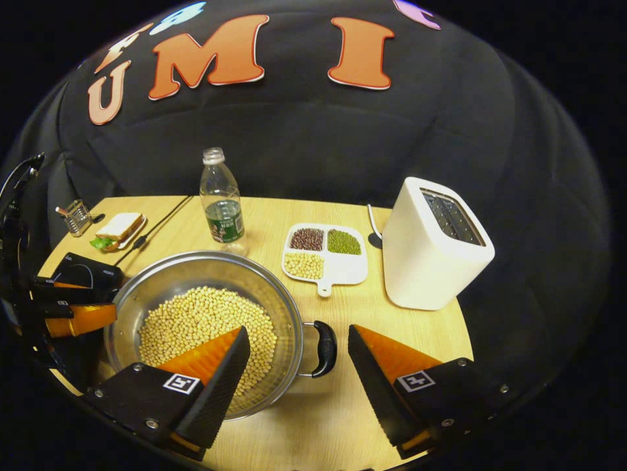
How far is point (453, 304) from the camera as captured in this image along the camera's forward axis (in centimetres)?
31.5

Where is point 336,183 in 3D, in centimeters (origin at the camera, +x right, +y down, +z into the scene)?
(6.9, -17.0, 58.7)

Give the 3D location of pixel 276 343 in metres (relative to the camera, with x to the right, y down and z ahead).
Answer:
(-0.043, 0.151, 0.224)

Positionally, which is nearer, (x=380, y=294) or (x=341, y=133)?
(x=380, y=294)

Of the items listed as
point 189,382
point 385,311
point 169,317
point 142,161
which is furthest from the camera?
point 142,161

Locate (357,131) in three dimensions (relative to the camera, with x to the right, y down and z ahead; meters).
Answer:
(0.119, -0.304, 0.475)

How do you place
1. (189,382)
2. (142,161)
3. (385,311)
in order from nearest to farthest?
1. (189,382)
2. (385,311)
3. (142,161)

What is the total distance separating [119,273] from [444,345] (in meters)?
0.58

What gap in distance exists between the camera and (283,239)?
0.40m

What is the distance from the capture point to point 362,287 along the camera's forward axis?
13.04 inches

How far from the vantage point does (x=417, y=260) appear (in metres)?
0.24

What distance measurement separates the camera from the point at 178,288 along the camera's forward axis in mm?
249

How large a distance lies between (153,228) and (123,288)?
0.730 feet

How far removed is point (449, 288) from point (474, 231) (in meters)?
0.10

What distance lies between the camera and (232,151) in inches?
19.82

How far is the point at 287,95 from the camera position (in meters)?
0.40

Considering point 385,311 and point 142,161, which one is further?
point 142,161

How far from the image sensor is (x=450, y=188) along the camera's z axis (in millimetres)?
560

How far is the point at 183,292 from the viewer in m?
0.25

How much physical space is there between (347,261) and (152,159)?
2.124 feet

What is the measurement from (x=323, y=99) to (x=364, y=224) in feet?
1.20

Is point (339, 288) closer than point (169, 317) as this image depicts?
No

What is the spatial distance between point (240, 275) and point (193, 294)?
0.09 meters
